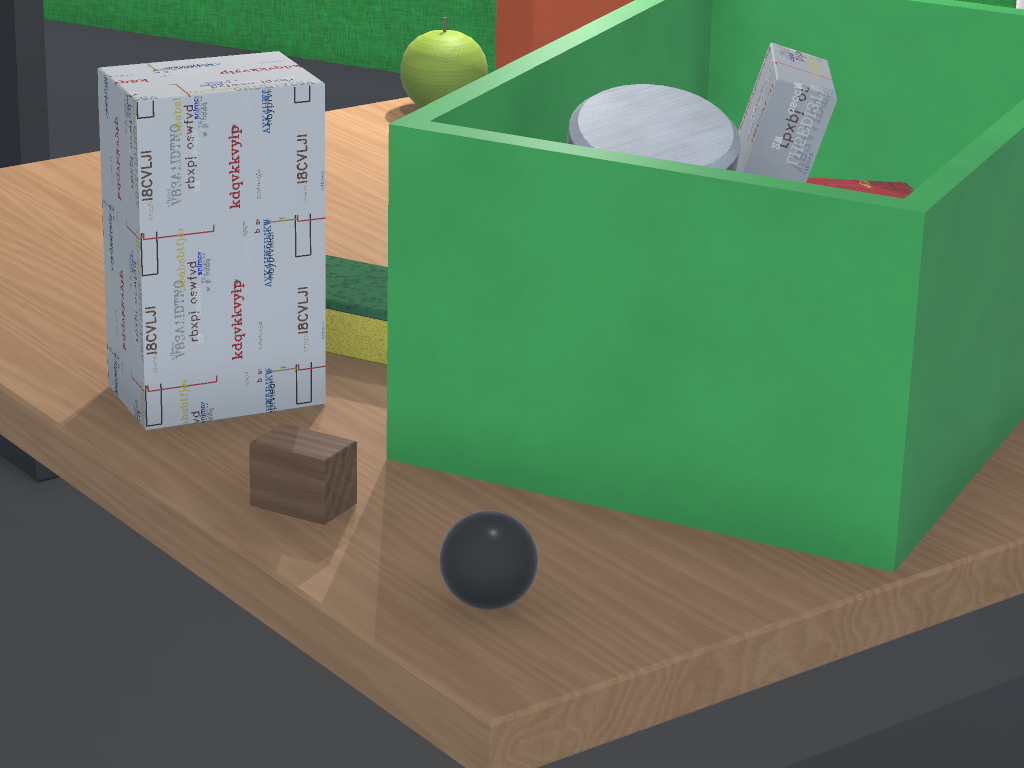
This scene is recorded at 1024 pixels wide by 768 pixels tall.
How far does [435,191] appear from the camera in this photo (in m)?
1.231

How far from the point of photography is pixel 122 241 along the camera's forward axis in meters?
1.310

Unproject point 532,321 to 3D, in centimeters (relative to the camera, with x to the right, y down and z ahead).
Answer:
(1.0, -2.9, 123.1)

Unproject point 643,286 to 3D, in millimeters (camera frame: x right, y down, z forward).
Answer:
(60, -44, 1198)

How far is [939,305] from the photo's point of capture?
1.175 meters

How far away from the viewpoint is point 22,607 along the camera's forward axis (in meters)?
2.513

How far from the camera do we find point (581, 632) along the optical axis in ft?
3.698

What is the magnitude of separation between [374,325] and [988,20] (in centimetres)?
38.4

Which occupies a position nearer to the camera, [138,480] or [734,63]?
[138,480]

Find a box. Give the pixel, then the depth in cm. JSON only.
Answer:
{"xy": [213, 237], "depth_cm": 129.7}

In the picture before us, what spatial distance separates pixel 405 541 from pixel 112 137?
0.261 m

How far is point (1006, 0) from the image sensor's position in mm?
3849

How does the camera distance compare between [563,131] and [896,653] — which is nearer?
[563,131]

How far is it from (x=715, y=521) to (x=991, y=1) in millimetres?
2776

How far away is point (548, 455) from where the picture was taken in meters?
1.251

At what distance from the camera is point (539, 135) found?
1.352m

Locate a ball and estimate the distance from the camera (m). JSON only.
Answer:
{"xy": [488, 560], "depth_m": 1.120}

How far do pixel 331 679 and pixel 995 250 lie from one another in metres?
1.257
